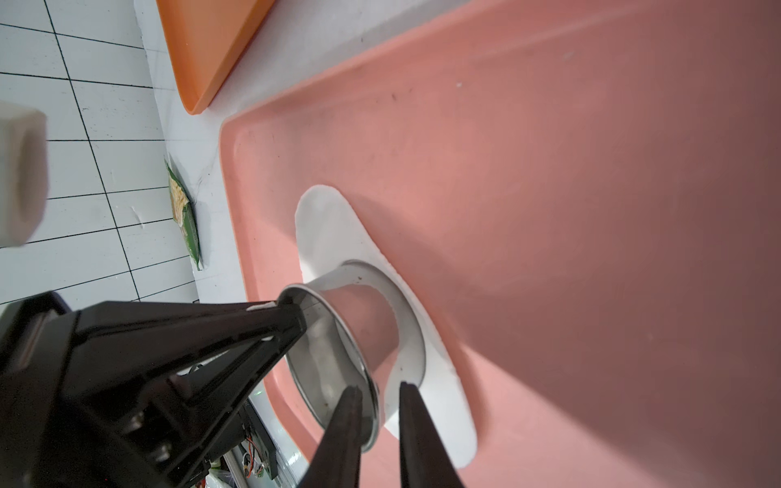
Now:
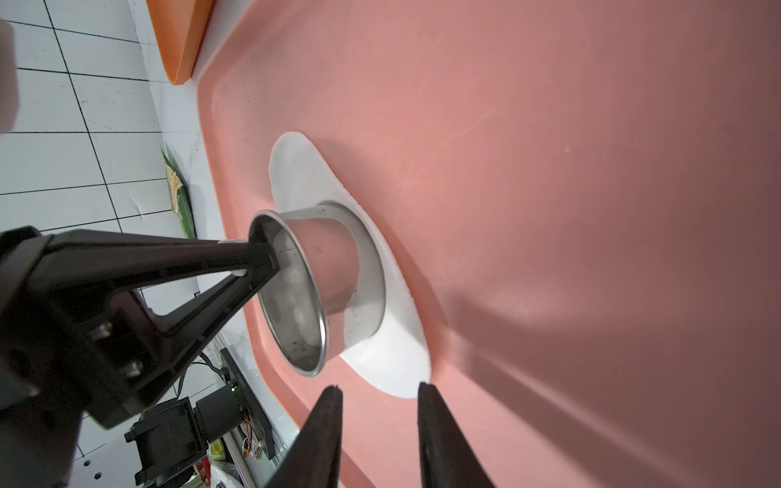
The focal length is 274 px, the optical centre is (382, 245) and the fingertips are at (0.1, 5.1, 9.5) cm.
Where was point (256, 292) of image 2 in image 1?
[283, 354]
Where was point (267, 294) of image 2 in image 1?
[293, 353]
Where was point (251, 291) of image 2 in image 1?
[278, 355]
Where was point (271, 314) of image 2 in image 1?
[297, 371]
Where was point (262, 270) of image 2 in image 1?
[289, 333]
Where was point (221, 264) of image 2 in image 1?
[251, 335]
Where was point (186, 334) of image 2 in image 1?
[212, 403]
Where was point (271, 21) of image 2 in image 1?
[316, 101]
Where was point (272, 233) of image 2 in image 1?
[300, 297]
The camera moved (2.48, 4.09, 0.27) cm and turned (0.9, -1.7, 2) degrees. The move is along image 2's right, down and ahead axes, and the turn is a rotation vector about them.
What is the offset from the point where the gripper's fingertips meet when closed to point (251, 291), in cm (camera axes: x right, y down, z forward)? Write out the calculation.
Same point in image 1: (278, 355)
Lens distortion: small
With the camera's turn undone = (278, 355) rotated by (-0.9, 1.7, -2) degrees = (290, 362)
Shift in y = 362 - 291 = 71 px
Pixels from centre = 362 - 245 = 117 px
Depth = (focal length * move down - pixels from centre * move ahead) / shift = (274 * 4.09 - 117 * 0.27) / 71 = (1120.66 - 31.59) / 71 = 1089.07 / 71 = 15.3 cm
Right of the camera: about -7.4 cm
Down from the camera: about 2.4 cm
From the fingertips = (right, down, depth) - fingertips = (-7.4, 2.4, 15.3) - (0.1, 5.1, 9.5) = (-7.5, -2.7, 5.8) cm
If I closed now, would that point be between the fingertips? no
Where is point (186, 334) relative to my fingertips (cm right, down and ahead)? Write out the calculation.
Same point in image 1: (212, 403)
Lens distortion: small
With the camera's turn undone = (212, 403) rotated by (-0.9, 1.7, -2) degrees = (227, 412)
Shift in y = 412 - 334 = 78 px
Pixels from centre = 412 - 245 = 167 px
Depth = (focal length * move down - pixels from centre * move ahead) / shift = (274 * 4.09 - 167 * 0.27) / 78 = (1120.66 - 45.09) / 78 = 1075.57 / 78 = 13.8 cm
Right of the camera: about -9.9 cm
Down from the camera: about 4.1 cm
From the fingertips = (right, down, depth) - fingertips = (-9.9, 4.1, 13.8) - (0.1, 5.1, 9.5) = (-10.0, -1.0, 4.3) cm
If I closed now, would that point be between the fingertips? no
